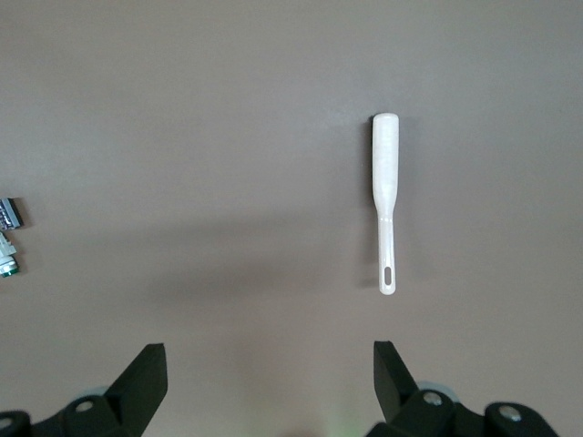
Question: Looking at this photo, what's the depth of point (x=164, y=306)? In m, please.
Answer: 0.641 metres

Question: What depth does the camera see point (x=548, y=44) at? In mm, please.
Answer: 543 millimetres

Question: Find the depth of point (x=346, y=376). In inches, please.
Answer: 25.7 inches

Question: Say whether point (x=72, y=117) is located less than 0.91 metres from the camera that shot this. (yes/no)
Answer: yes

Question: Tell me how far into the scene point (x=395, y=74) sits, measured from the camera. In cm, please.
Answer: 55.9 centimetres

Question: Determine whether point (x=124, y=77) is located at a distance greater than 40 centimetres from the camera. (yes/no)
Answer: yes

